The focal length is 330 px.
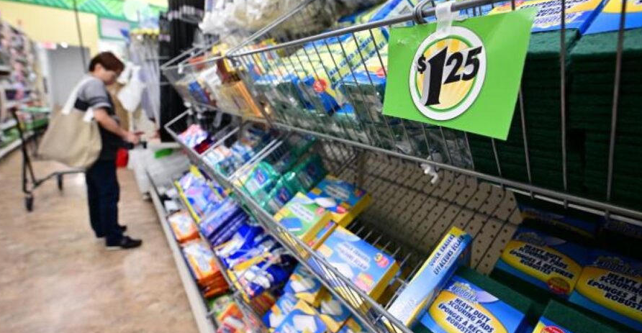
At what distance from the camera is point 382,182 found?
139 cm

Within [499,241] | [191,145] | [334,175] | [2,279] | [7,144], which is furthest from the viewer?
[7,144]

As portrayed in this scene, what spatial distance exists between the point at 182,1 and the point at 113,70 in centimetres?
76

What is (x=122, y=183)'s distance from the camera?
4436 millimetres

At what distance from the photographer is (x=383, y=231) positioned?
1245 millimetres

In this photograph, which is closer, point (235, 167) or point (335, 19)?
point (335, 19)

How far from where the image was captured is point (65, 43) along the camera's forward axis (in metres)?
9.80

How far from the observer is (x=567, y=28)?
15.9 inches

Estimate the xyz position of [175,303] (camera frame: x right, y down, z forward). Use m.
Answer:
(-0.91, 0.87, 2.12)

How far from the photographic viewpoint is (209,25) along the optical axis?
1.76m

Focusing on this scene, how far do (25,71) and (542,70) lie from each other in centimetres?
1129

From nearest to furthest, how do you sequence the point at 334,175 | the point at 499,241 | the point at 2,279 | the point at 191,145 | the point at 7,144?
the point at 499,241
the point at 334,175
the point at 191,145
the point at 2,279
the point at 7,144

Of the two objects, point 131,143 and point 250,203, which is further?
point 131,143

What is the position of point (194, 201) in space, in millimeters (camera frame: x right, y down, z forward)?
(-763, 215, 2050)

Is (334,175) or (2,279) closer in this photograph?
(334,175)

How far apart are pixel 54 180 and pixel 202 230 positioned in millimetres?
4115

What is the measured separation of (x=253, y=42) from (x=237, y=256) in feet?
3.07

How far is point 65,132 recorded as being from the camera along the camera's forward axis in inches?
95.8

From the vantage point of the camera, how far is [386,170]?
1.41 meters

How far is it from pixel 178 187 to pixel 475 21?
2.33m

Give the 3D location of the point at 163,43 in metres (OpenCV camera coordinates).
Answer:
(-1.34, -1.05, 2.91)

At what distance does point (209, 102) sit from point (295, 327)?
1303 mm

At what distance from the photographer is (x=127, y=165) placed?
5.23 meters
